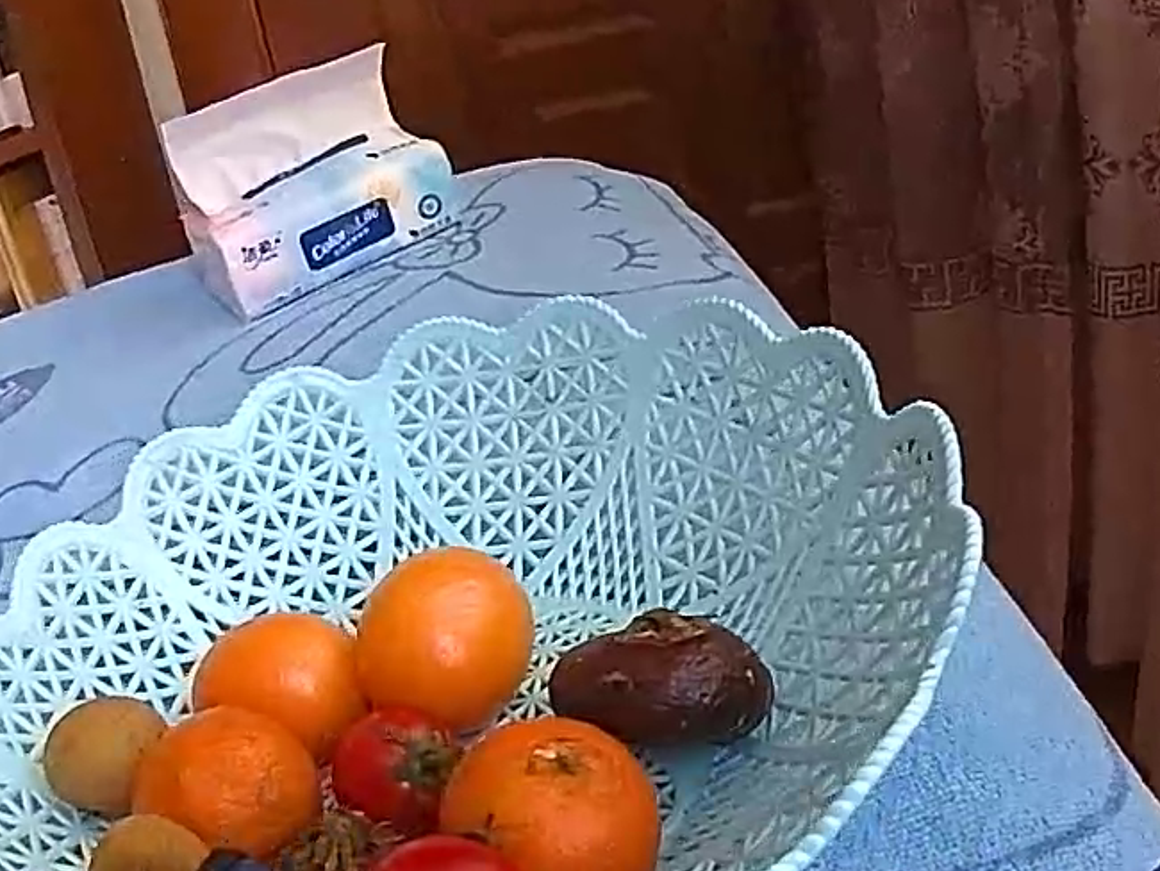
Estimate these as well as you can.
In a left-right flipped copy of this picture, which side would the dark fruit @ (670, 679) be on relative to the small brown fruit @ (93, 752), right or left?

left

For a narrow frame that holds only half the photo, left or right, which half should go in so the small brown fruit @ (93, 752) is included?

left

